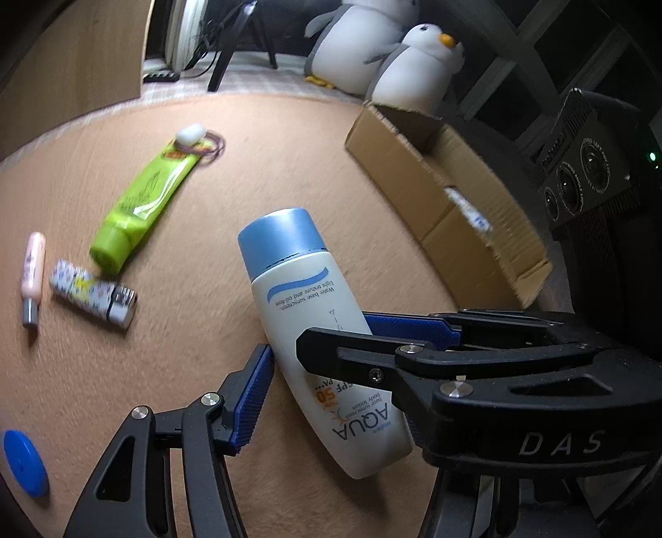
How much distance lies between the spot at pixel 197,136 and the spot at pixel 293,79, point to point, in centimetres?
Approximately 28.8 cm.
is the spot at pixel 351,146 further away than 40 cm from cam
No.
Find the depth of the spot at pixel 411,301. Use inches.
Approximately 8.0 in.
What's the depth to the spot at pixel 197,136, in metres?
Approximately 0.187 m.
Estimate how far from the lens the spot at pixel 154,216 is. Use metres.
Approximately 0.145 m.
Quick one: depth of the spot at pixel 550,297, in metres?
Approximately 0.326 m.
